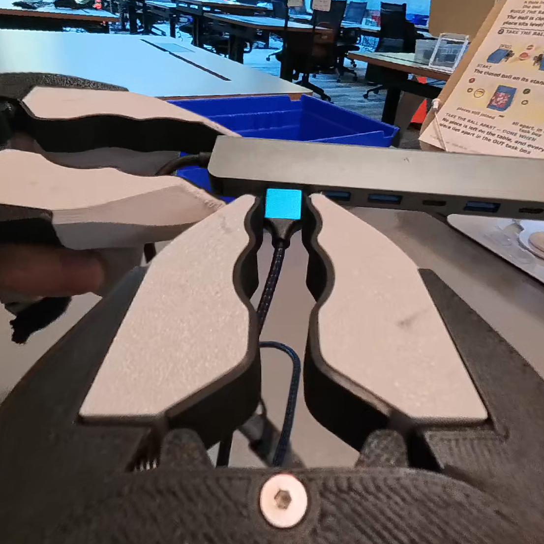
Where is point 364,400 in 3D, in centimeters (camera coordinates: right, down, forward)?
(1.6, 2.1, 6.9)

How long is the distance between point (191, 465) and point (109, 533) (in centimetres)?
1.2

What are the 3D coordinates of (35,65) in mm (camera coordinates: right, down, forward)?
(-587, -522, 946)

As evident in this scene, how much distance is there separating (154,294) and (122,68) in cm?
111.6

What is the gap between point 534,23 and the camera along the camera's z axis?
38.6cm

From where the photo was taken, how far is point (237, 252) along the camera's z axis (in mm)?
100

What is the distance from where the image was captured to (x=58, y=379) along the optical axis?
0.238 feet

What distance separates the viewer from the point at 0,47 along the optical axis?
1121 millimetres

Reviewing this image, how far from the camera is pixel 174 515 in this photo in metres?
0.053

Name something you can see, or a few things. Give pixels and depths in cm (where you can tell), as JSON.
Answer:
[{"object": "grey hub", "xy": [393, 172], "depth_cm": 14.5}, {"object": "blue-tipped braided USB cable", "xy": [282, 205]}]

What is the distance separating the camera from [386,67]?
6.430ft

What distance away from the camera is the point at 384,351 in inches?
2.99

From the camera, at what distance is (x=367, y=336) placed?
0.079 meters
